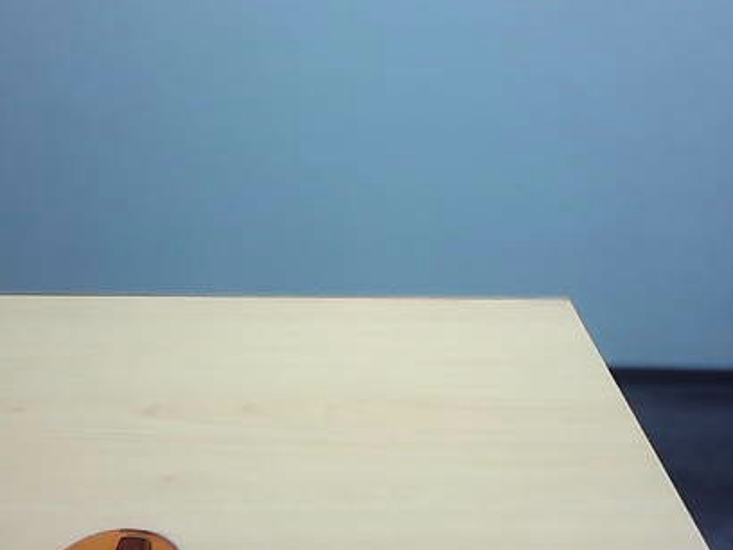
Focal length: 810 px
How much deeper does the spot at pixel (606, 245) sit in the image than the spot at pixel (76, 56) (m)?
Approximately 0.28 m.
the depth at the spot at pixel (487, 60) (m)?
Approximately 1.78 m.
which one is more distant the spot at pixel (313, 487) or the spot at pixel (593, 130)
The spot at pixel (593, 130).
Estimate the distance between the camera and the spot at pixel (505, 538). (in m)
Approximately 0.47 m.
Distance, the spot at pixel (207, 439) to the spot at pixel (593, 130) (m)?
Approximately 1.52 m.
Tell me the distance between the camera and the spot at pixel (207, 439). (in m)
Approximately 0.55 m.
